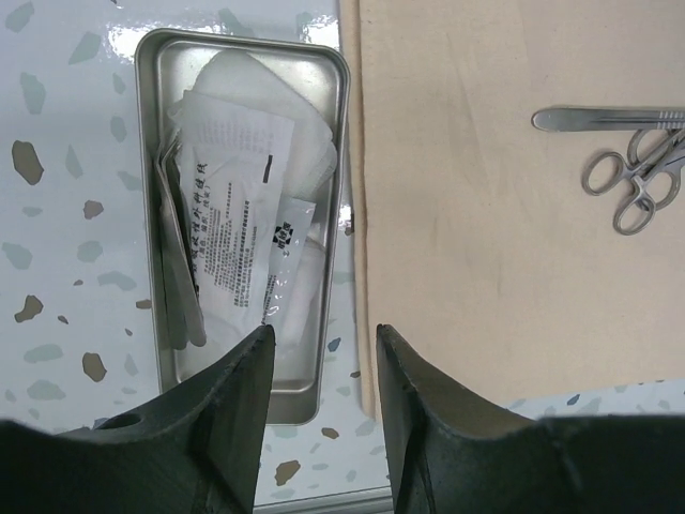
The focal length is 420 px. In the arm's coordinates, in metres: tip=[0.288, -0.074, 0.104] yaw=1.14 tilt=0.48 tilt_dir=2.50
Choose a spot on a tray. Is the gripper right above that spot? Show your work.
Tray: pixel (172, 56)
Where the gripper would land: (314, 248)
Offset right in the picture ~ -0.063 m
Offset up in the picture ~ 0.094 m
Picture right, in the arm's axes = (cos(yaw), sin(yaw)) = (cos(1.14), sin(1.14)) = (0.418, 0.909)
Picture up, in the arm's axes = (-sin(yaw), cos(yaw)) = (-0.909, 0.418)
Move = offset right * picture right + offset up * picture up = -0.063 * (0.418, 0.909) + 0.094 * (-0.909, 0.418) = (-0.112, -0.018) m
Goal = tip + move = (0.288, -0.074) + (-0.112, -0.018) = (0.176, -0.092) m
Length of the move = sqrt((-0.112)**2 + (-0.018)**2) = 0.113 m
Lined up (within 0.02 m)? 0.113 >= 0.02, so no
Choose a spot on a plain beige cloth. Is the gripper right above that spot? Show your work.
Plain beige cloth: pixel (500, 268)
Where the gripper would land: (314, 248)
Offset right in the picture ~ 0.112 m
Offset up in the picture ~ -0.018 m
Picture right, in the arm's axes = (cos(yaw), sin(yaw)) = (cos(1.14), sin(1.14)) = (0.418, 0.909)
Picture up, in the arm's axes = (-sin(yaw), cos(yaw)) = (-0.909, 0.418)
Move = offset right * picture right + offset up * picture up = 0.112 * (0.418, 0.909) + (-0.018) * (-0.909, 0.418) = (0.063, 0.094) m
Goal = tip + move = (0.288, -0.074) + (0.063, 0.094) = (0.351, 0.020) m
Length of the move = sqrt(0.063**2 + 0.094**2) = 0.113 m
Lined up (within 0.02 m)? 0.113 >= 0.02, so no
